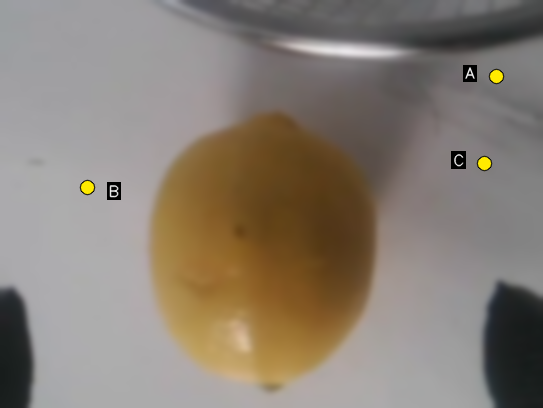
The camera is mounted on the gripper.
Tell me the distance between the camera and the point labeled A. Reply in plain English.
The estimated depth of the point labeled A from the camera is 6.8 in.
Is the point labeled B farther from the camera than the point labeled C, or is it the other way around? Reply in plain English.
Of the pair the point labeled B and the point labeled C, the one farther out is the point labeled B.
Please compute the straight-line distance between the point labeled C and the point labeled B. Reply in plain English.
The real-world distance between the point labeled C and the point labeled B is approximately 4.9 in.
